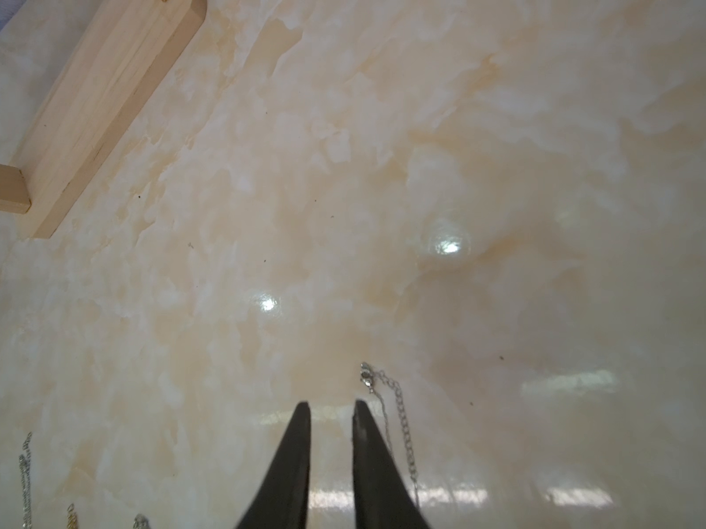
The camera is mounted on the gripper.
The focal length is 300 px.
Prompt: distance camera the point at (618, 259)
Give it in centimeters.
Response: 12.0

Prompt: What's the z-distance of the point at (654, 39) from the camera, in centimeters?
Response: 11.8

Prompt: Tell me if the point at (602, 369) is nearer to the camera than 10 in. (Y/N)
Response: Y

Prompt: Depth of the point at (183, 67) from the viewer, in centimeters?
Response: 19.5

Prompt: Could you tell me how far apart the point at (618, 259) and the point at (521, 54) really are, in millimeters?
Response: 88

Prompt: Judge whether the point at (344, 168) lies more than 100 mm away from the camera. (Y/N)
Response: Y

